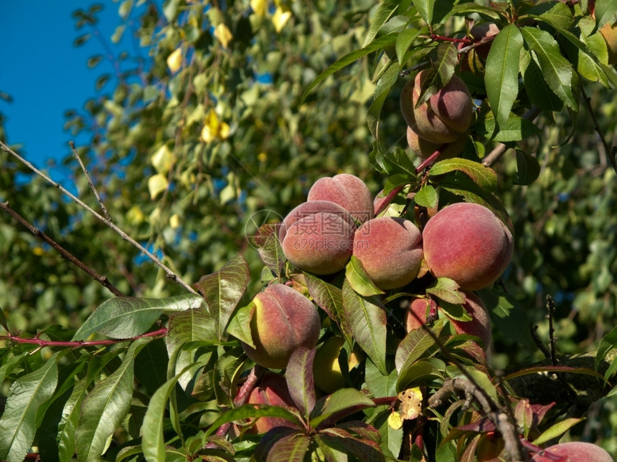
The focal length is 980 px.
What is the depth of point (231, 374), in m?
0.769
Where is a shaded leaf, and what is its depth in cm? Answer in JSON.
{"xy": [224, 291], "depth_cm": 74.2}
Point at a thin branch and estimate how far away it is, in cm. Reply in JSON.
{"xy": [90, 181], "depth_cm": 84.6}
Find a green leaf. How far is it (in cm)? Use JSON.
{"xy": [133, 315], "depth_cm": 77.2}
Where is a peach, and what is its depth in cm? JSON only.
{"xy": [467, 246], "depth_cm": 76.1}
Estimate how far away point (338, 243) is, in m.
0.775
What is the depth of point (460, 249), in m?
0.761
